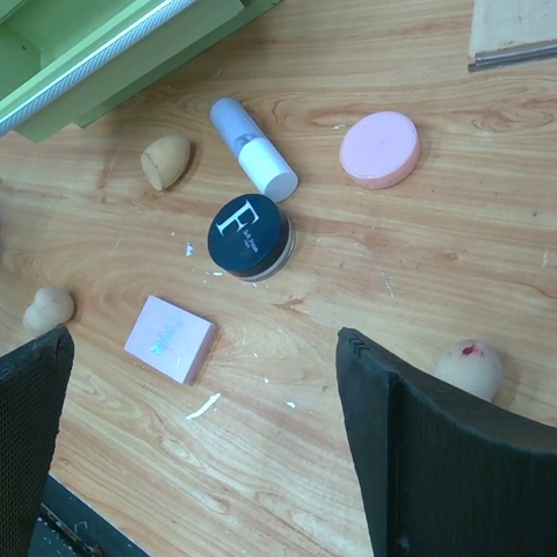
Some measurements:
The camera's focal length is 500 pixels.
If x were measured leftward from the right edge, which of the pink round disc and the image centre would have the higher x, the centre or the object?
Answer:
the centre
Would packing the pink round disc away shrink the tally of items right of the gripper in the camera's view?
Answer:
yes
